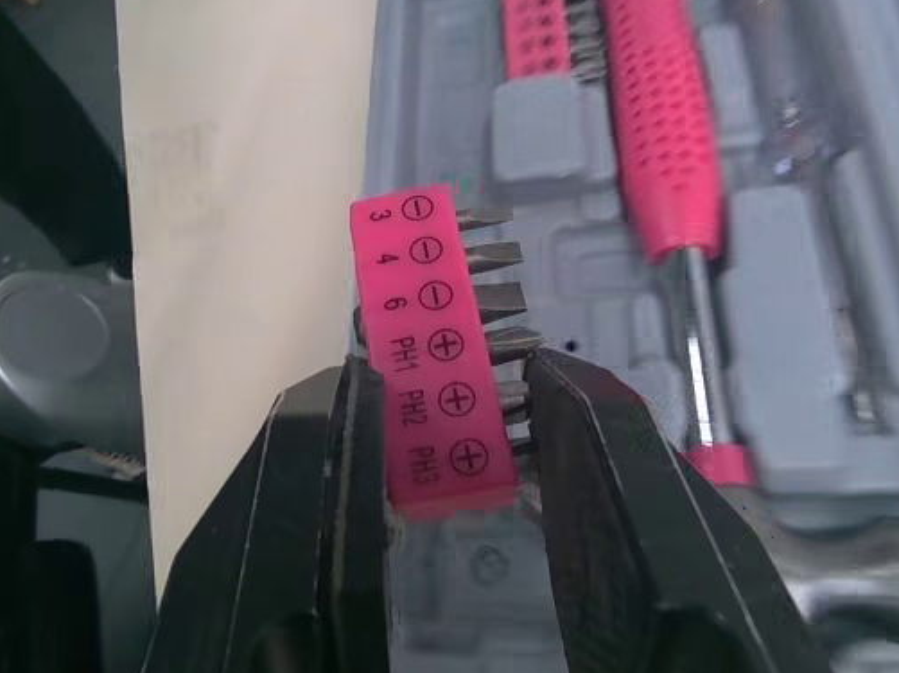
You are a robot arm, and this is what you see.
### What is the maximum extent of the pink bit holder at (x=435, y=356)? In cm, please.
4.7 cm

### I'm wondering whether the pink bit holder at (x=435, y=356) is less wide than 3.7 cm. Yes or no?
yes

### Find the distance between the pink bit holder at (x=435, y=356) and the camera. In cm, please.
9.6 cm

